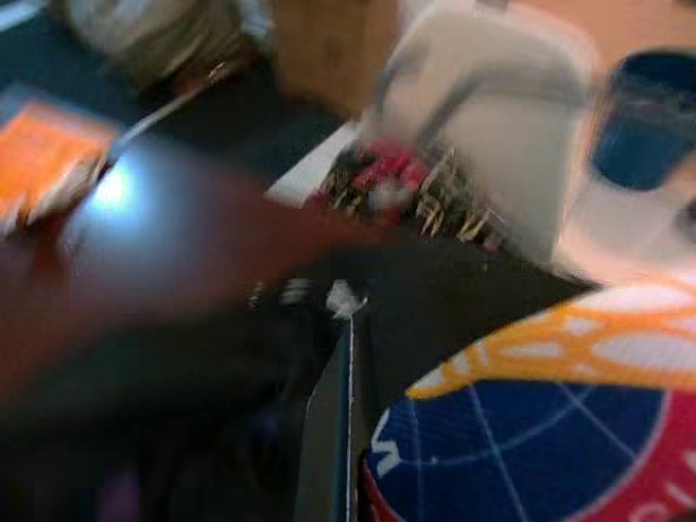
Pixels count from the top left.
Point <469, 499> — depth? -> 6 centimetres
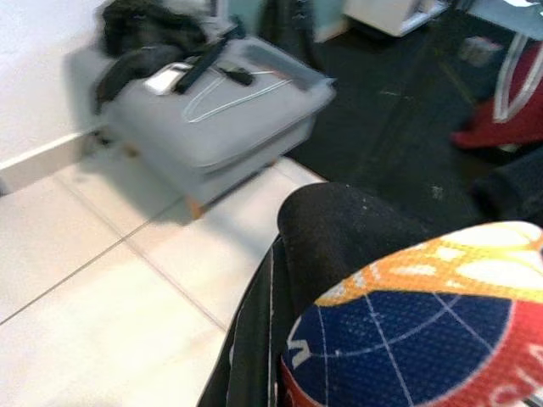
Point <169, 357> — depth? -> 77 centimetres
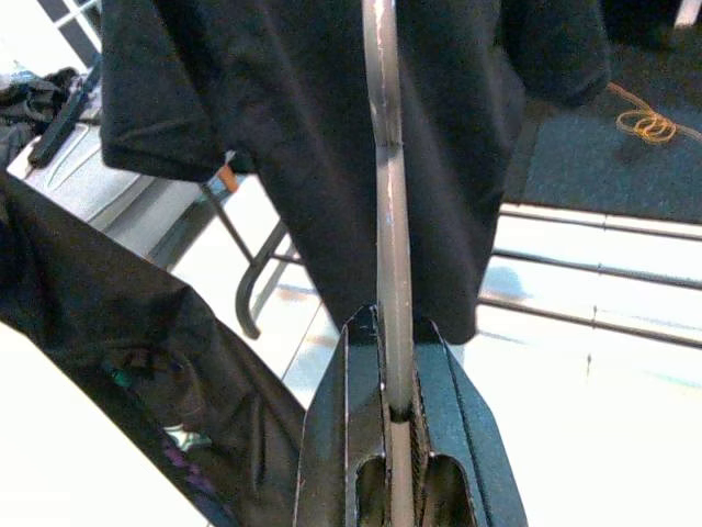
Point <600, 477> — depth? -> 69 centimetres
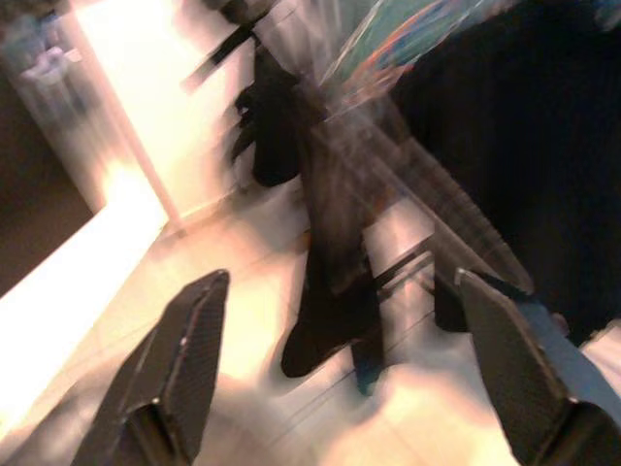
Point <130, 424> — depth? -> 7 centimetres
